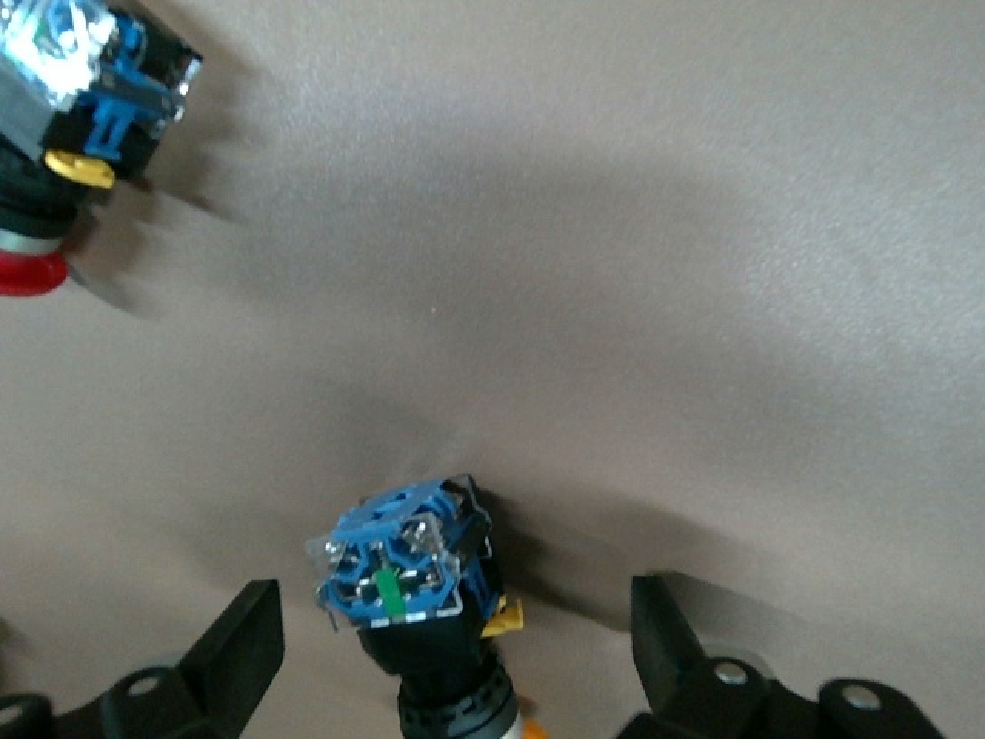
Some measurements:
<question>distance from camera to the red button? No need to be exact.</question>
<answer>15 centimeters.</answer>
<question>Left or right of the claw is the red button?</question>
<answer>Left.</answer>
